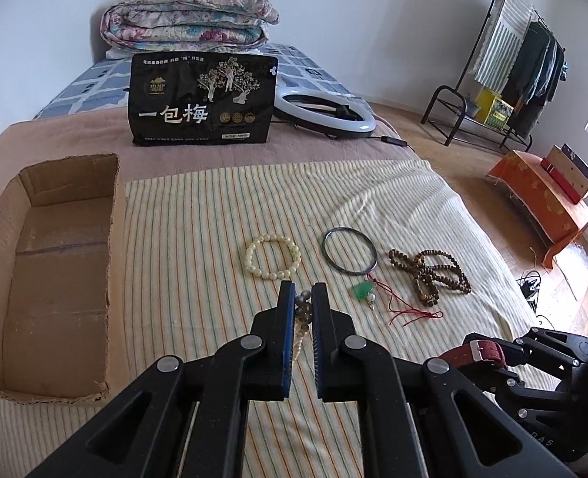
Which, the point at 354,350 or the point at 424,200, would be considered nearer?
the point at 354,350

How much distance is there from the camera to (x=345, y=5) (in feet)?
3.788

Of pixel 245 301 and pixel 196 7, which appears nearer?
pixel 245 301

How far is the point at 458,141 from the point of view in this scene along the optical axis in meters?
1.756

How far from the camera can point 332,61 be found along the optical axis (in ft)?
4.848

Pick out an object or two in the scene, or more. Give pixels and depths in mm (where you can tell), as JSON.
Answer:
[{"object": "cardboard box", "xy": [45, 269]}, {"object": "clothes rack", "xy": [513, 65]}, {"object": "black snack bag", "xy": [203, 99], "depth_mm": 356}, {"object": "ring light", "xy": [326, 115]}, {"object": "white pearl necklace", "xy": [302, 317]}, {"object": "folded quilt", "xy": [186, 15], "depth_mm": 707}]

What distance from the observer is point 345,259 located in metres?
0.304

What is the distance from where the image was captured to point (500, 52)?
1.127m

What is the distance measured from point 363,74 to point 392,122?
420mm

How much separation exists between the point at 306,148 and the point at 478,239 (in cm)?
34.9

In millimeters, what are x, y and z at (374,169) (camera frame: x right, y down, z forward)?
(142, -121, 449)

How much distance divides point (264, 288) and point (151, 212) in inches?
6.34

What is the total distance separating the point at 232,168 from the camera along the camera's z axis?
36.0cm

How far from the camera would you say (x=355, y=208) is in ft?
1.206

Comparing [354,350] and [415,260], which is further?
[415,260]

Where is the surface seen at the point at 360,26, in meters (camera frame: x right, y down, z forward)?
(0.425, -1.360, 1.289)

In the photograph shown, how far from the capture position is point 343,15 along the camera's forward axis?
1211 millimetres

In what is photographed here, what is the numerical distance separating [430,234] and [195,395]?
0.387 m
